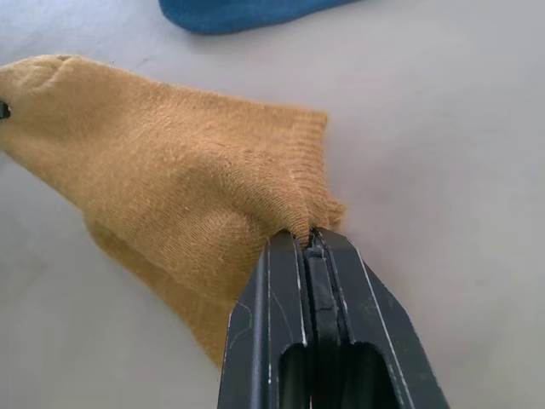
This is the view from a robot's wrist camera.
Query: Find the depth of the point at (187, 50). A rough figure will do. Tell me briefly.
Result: The point at (187, 50) appears at a camera distance of 10 inches.
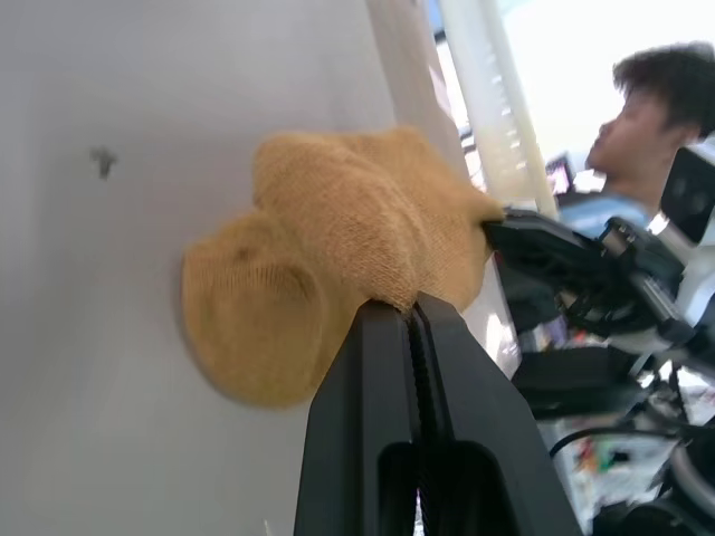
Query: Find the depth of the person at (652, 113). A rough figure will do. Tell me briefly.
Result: The person at (652, 113) appears at a camera distance of 31 inches.
